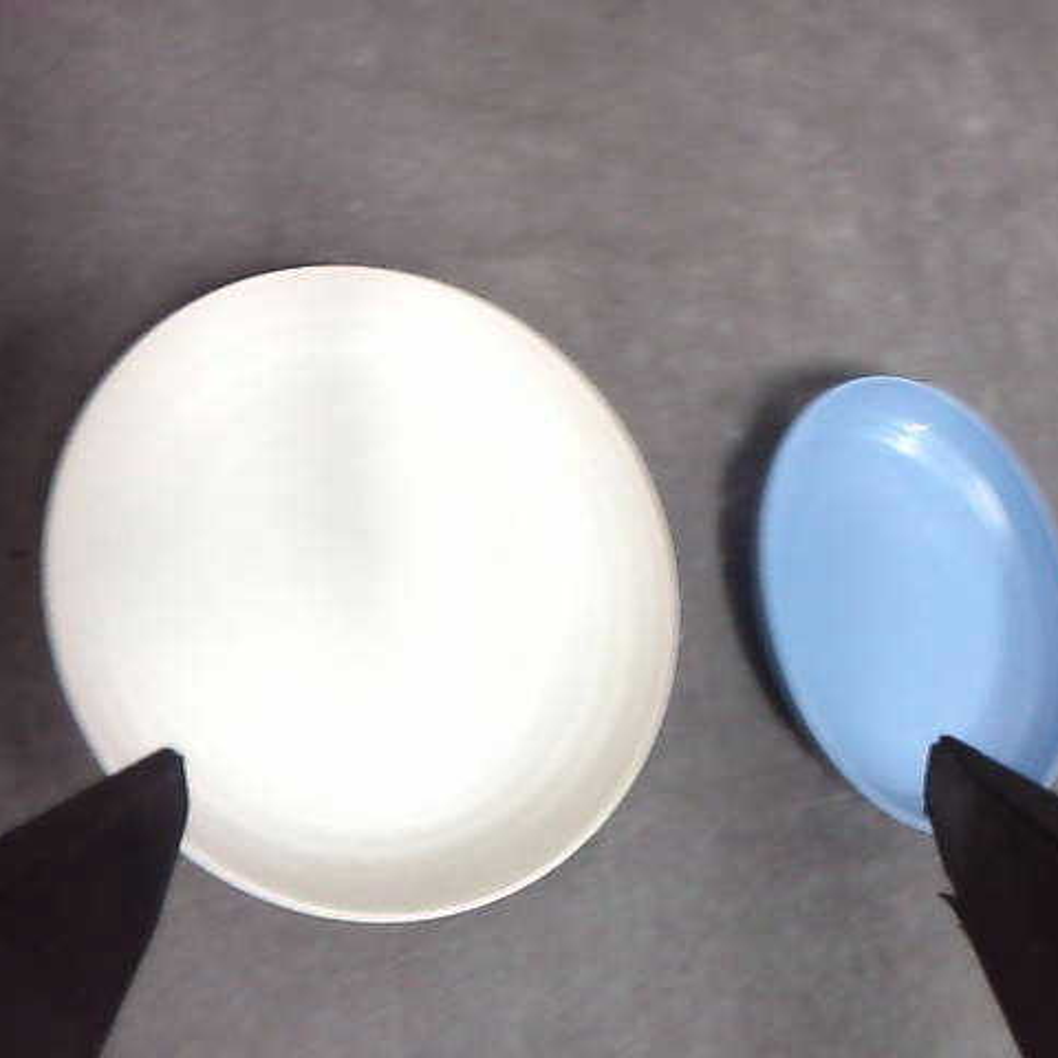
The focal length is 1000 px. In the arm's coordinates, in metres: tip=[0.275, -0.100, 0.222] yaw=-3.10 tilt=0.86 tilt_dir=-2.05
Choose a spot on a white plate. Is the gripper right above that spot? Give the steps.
White plate: pixel (360, 567)
Going straight down, the gripper lands at: (232, 849)
Offset right in the image: about 0.035 m
Offset up in the image: about 0.090 m
Image right, in the arm's axes = (cos(yaw), sin(yaw)) = (cos(-3.10), sin(-3.10)) = (-0.999, -0.042)
Image up, in the arm's axes = (-sin(yaw), cos(yaw)) = (0.042, -0.999)
Move = offset right * image right + offset up * image up = 0.035 * (-0.999, -0.042) + 0.090 * (0.042, -0.999) = (-0.031, -0.091) m
Goal = tip + move = (0.275, -0.100) + (-0.031, -0.091) = (0.244, -0.191) m
Length of the move = sqrt((-0.031)^2 + (-0.091)^2) = 0.096 m
Lined up (within 0.02 m)? 0.096 >= 0.02, so no
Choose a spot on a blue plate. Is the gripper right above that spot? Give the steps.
Blue plate: pixel (920, 596)
Going straight down, the gripper lands at: (232, 849)
Offset right in the image: about 0.296 m
Offset up in the image: about 0.117 m
Image right, in the arm's axes = (cos(yaw), sin(yaw)) = (cos(-3.10), sin(-3.10)) = (-0.999, -0.042)
Image up, in the arm's axes = (-sin(yaw), cos(yaw)) = (0.042, -0.999)
Move = offset right * image right + offset up * image up = 0.296 * (-0.999, -0.042) + 0.117 * (0.042, -0.999) = (-0.291, -0.129) m
Goal = tip + move = (0.275, -0.100) + (-0.291, -0.129) = (-0.016, -0.229) m
Length of the move = sqrt((-0.291)^2 + (-0.129)^2) = 0.318 m
Lined up (within 0.02 m)? 0.318 >= 0.02, so no
